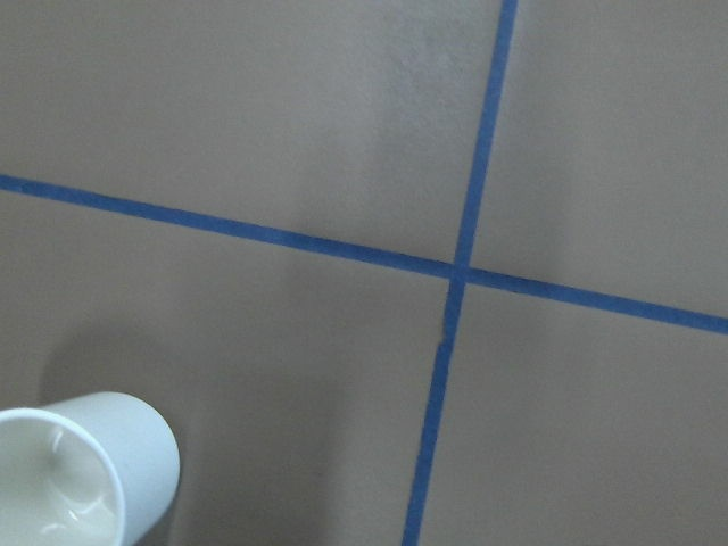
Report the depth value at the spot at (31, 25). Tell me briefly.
Looks like 34.6 centimetres.
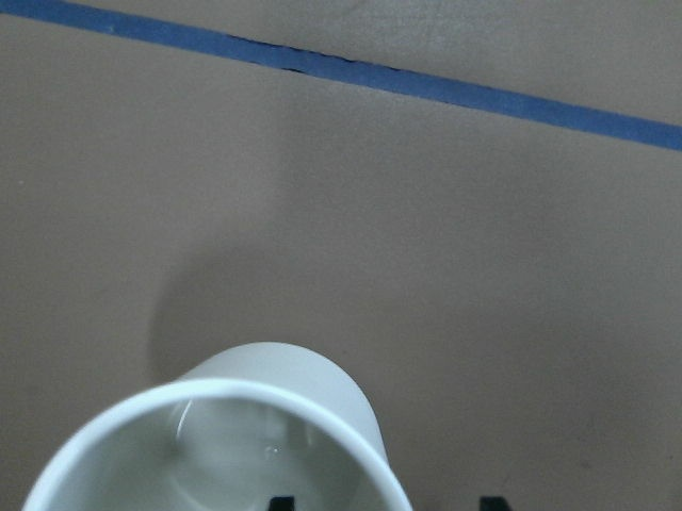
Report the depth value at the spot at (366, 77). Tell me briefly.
Looks like 20.1 centimetres.
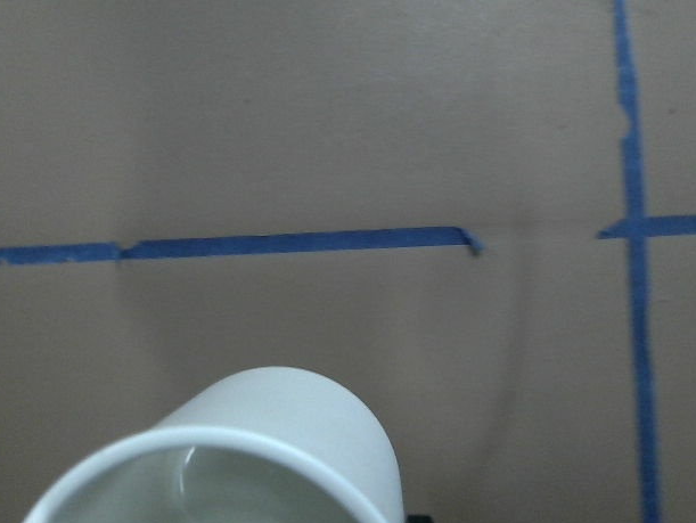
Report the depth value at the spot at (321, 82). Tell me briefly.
Looks like 27.3 centimetres.
